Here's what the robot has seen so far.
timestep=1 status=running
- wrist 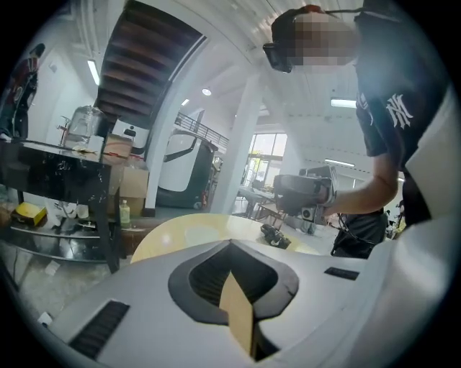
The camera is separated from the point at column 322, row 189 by 19.1cm.
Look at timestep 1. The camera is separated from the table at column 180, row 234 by 28.9cm.
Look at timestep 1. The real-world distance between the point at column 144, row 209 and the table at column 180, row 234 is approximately 94.5cm.
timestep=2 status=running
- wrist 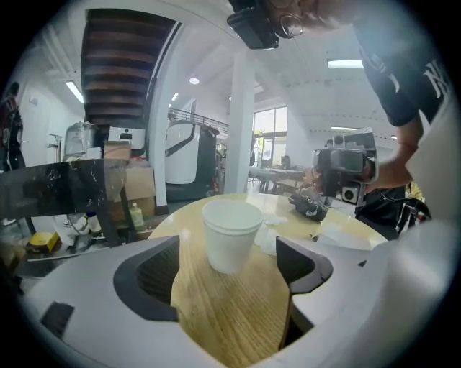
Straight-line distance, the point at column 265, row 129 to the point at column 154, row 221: 687.4cm.
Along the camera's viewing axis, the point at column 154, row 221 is 84.3cm out.
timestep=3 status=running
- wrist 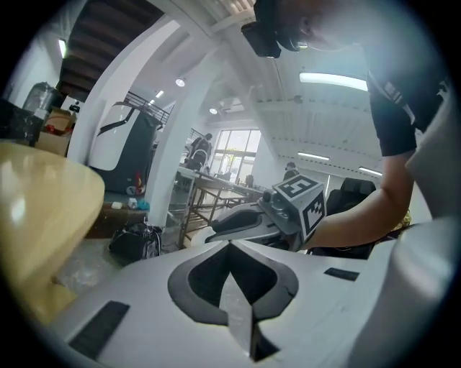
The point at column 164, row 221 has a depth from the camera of 107.6cm.
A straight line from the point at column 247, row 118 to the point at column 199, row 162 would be 553.7cm long.
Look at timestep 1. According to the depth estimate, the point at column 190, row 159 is 136.9cm from the camera.
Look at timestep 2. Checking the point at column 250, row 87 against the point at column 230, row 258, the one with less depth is the point at column 230, row 258.
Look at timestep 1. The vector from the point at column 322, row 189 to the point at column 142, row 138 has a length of 189.3cm.
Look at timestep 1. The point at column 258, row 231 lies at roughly 44.1cm from the camera.
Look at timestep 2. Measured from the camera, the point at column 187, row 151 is 125.4cm away.
